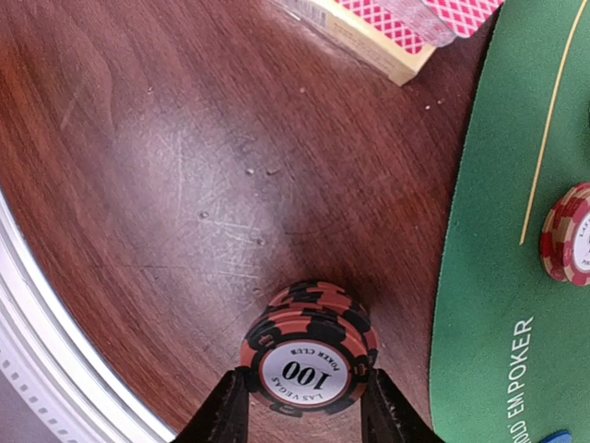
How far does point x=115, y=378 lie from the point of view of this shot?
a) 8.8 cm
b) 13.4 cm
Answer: b) 13.4 cm
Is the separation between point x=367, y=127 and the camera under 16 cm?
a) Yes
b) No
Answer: a) Yes
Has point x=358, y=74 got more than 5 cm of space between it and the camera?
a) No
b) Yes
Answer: b) Yes
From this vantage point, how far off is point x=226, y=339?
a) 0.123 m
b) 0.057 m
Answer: a) 0.123 m
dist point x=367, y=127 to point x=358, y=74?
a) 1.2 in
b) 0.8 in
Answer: b) 0.8 in
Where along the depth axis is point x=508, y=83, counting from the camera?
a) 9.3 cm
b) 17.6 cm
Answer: a) 9.3 cm
